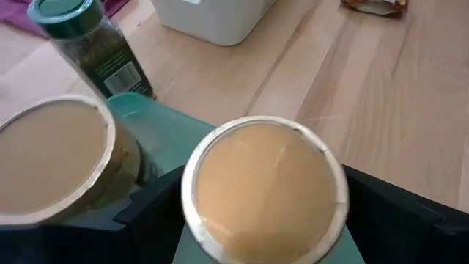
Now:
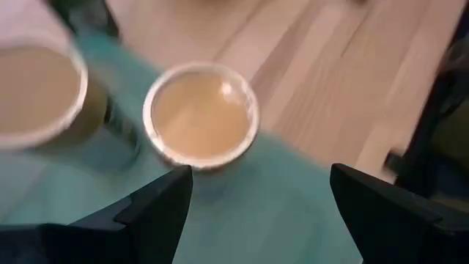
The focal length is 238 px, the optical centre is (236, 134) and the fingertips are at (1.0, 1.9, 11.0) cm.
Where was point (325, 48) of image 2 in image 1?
[371, 69]
